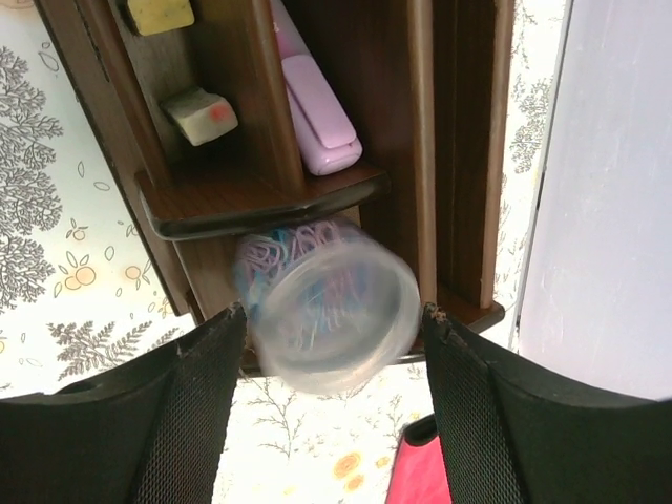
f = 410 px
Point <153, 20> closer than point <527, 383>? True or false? False
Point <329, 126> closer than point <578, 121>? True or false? True
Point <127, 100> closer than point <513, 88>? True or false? True
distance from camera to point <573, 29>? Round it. 14 in
